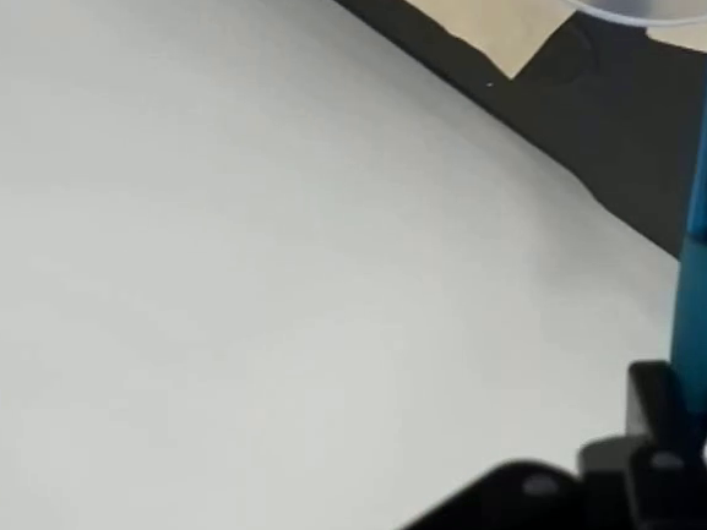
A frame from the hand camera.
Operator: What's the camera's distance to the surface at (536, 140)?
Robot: 57.4cm.
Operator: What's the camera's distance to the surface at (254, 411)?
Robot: 57.4cm.
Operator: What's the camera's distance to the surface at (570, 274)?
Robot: 69.8cm.
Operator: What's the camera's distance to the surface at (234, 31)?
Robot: 58.0cm.
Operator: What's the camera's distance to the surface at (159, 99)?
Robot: 56.2cm.
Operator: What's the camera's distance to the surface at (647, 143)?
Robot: 53.4cm.
